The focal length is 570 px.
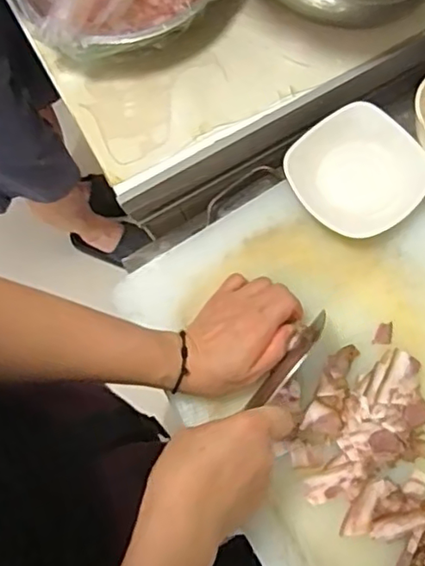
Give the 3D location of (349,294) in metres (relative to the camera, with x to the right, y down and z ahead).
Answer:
(0.135, 0.009, 0.544)

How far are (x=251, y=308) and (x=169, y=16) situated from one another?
0.971ft

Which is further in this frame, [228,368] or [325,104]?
[325,104]

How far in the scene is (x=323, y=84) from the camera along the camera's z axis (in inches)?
21.90

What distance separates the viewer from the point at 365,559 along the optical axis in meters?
0.48

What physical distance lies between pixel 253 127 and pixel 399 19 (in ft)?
0.65

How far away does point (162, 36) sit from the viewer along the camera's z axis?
56.1 cm

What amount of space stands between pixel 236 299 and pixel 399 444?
7.43 inches

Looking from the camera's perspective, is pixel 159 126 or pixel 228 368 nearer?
pixel 228 368

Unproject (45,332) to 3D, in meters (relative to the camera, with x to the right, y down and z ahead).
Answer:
(-0.111, 0.031, 0.435)

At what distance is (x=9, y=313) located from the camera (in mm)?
420

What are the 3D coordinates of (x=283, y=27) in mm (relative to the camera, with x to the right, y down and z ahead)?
(77, -275, 588)

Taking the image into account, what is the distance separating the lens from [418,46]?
568mm

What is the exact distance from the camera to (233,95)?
57.1cm

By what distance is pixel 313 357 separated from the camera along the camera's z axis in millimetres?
538

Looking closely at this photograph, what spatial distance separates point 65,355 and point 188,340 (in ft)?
0.34

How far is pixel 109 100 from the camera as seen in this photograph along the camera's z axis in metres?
0.60

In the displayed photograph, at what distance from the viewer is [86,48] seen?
554 mm

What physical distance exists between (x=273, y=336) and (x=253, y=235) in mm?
121

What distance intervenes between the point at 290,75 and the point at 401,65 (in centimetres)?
12.7
